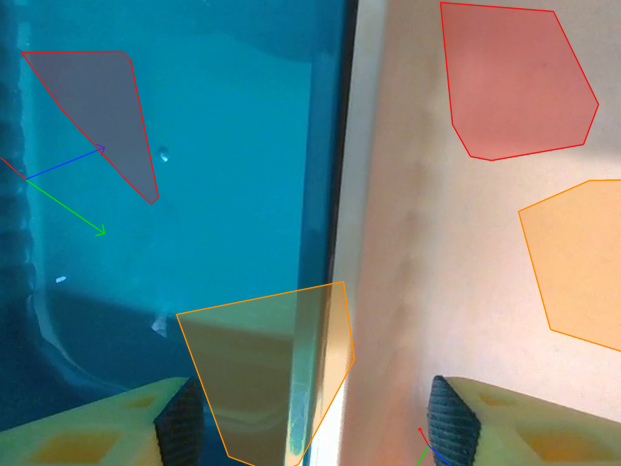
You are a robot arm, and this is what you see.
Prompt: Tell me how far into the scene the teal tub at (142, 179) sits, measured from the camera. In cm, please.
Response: 18.1

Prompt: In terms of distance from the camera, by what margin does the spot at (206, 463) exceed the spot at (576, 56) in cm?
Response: 5.1

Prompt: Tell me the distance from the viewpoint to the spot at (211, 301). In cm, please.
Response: 18.1

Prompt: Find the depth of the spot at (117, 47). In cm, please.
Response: 17.3

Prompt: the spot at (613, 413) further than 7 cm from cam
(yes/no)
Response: Yes

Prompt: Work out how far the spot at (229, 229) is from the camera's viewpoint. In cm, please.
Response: 17.4

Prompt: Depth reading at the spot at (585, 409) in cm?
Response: 14.6

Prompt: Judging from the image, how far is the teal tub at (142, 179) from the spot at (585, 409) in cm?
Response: 17.6

